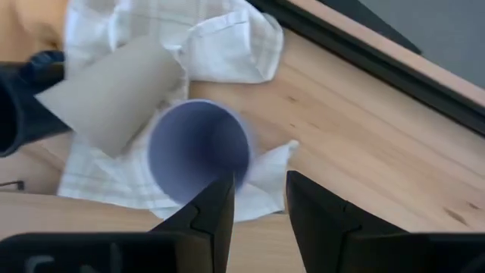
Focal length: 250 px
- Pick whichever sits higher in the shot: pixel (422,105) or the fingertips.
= pixel (422,105)
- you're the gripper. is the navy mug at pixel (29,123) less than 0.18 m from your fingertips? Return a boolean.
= false
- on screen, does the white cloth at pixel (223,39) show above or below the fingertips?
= above
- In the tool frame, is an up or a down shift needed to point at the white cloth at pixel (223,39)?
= up
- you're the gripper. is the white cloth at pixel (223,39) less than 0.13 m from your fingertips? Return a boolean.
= false
